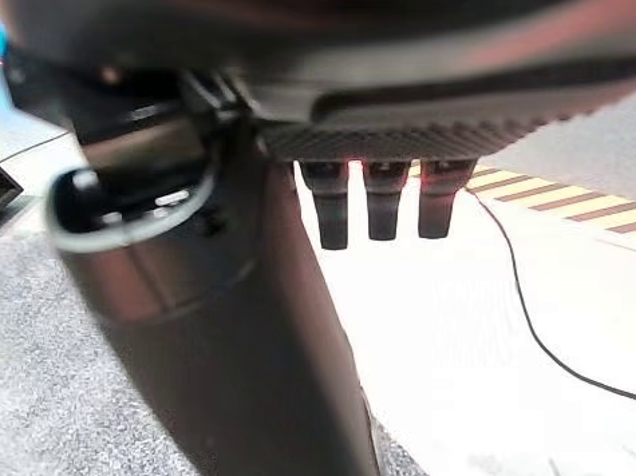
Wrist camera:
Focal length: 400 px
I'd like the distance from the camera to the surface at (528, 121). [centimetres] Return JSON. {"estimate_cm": 5.8}
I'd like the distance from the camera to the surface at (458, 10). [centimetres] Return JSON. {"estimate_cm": 4.3}
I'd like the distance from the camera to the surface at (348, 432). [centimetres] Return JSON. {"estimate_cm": 7.8}
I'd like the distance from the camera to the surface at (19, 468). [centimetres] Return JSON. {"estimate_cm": 54.9}
